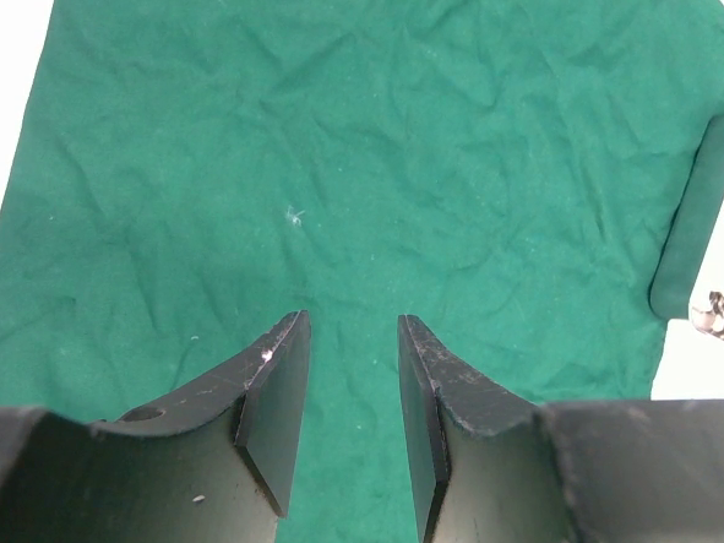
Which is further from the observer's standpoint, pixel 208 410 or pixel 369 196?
pixel 369 196

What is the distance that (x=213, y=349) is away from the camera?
31.2cm

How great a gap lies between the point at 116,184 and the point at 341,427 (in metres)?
0.22

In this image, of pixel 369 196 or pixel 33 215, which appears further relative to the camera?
pixel 369 196

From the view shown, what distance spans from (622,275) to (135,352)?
43.0cm

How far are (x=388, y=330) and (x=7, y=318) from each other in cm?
23.8

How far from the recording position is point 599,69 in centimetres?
41.3

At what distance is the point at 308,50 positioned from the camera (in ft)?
1.01

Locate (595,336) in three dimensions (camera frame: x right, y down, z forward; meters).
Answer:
(0.227, 0.063, 0.458)

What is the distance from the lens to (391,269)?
1.172 feet

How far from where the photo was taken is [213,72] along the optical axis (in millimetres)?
289

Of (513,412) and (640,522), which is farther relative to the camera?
(513,412)

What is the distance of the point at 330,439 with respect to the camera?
356 mm

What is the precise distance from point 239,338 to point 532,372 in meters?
0.26

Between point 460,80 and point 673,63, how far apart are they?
24.9 centimetres

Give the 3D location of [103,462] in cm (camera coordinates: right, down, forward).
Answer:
(-2.4, 1.8, 4.5)

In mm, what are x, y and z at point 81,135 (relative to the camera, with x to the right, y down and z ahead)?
(-156, -75, 266)

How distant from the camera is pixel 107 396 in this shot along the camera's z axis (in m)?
0.29

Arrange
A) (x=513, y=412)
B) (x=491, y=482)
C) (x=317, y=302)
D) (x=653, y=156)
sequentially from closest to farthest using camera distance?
(x=491, y=482), (x=513, y=412), (x=317, y=302), (x=653, y=156)

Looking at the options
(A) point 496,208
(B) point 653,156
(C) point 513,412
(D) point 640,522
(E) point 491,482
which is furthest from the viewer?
(B) point 653,156

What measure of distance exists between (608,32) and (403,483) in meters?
0.42

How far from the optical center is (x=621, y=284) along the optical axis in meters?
0.46

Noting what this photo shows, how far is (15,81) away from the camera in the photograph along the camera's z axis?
251 millimetres
